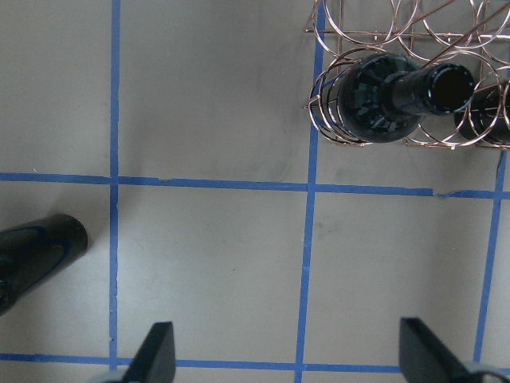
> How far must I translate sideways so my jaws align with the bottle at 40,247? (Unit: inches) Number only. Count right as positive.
-9.0
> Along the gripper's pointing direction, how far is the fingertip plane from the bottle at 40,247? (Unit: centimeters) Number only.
20.8
